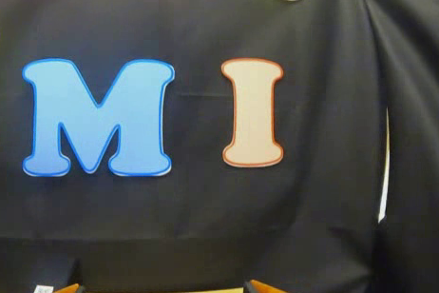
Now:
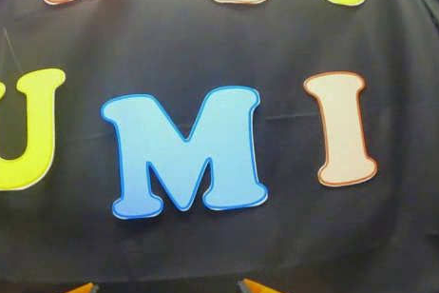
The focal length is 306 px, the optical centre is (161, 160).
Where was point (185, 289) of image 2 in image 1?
[86, 251]
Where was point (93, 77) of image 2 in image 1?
[21, 40]
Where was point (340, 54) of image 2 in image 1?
[265, 44]
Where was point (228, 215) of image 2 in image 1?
[132, 182]
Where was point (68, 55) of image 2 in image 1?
[3, 18]
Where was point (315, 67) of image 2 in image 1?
[237, 52]
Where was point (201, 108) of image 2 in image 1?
[117, 78]
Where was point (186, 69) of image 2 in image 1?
[110, 41]
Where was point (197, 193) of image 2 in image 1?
[103, 157]
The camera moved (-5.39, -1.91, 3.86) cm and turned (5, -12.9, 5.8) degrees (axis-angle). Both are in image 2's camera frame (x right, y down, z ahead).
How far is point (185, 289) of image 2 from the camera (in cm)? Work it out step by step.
Same point in image 1: (86, 251)
Lens distortion: too large to triangulate
Depth ≈ 63.1 cm
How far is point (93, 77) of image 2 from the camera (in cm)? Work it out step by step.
Same point in image 1: (21, 40)
Lens distortion: too large to triangulate
Depth ≈ 67.6 cm
